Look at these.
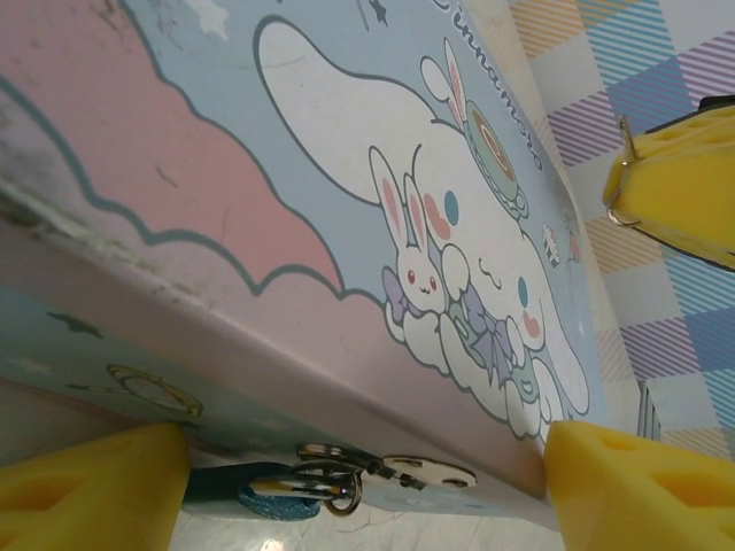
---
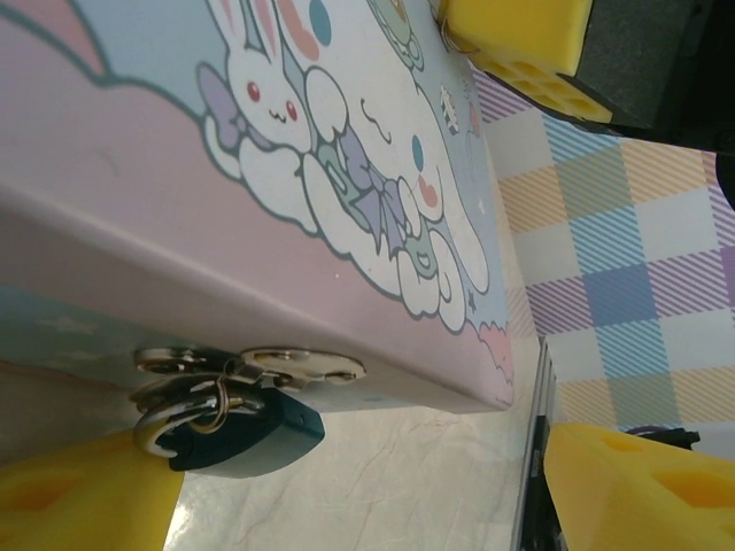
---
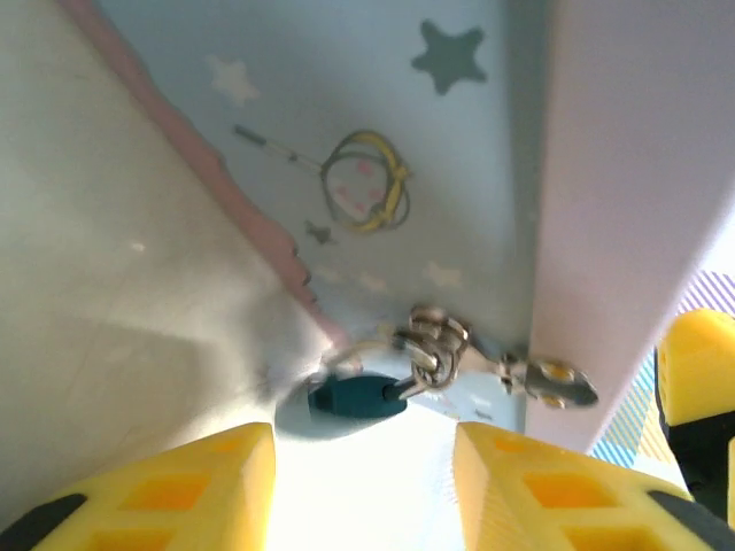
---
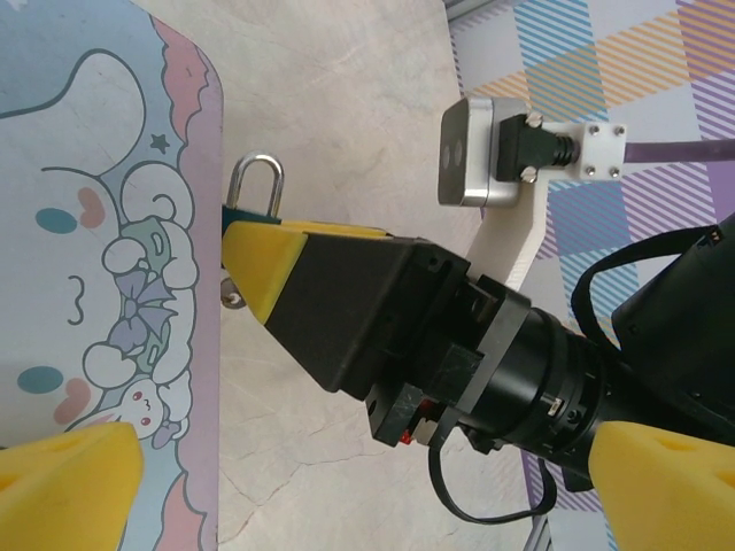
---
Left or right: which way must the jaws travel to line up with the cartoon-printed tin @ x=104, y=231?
Left
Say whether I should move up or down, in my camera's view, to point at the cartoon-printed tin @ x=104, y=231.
Up
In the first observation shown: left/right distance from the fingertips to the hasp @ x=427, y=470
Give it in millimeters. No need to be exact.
Right by 12 mm
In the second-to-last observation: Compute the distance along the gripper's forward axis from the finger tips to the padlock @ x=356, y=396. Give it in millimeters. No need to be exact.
16 mm
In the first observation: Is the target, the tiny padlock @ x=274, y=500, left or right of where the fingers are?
Left
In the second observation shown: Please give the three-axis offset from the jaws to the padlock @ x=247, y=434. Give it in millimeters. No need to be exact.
Left by 21 mm, then up by 13 mm, then back by 9 mm
